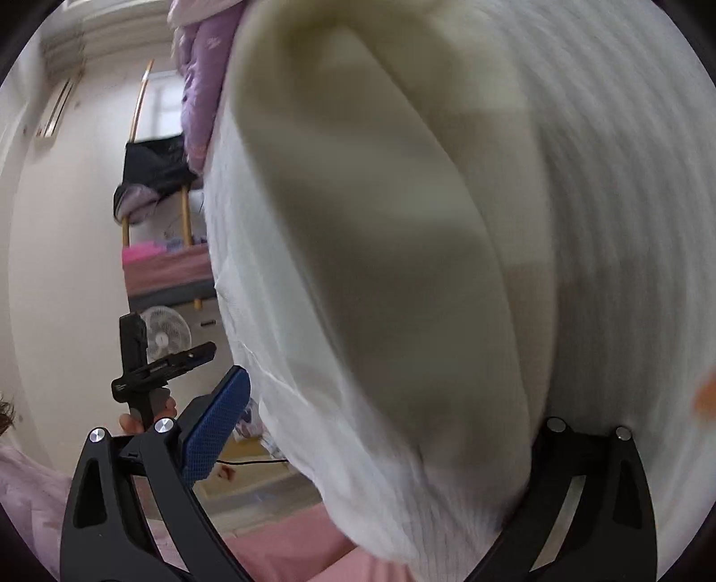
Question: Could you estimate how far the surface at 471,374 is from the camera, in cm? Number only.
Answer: 7.2

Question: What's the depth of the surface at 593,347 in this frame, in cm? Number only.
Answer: 6.1

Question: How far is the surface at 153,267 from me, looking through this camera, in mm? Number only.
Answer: 1212

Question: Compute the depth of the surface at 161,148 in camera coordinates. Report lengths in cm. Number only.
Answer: 135.7

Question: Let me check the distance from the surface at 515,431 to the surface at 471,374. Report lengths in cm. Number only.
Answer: 2.3

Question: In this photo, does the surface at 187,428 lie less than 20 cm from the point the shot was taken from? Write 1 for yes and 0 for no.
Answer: 1

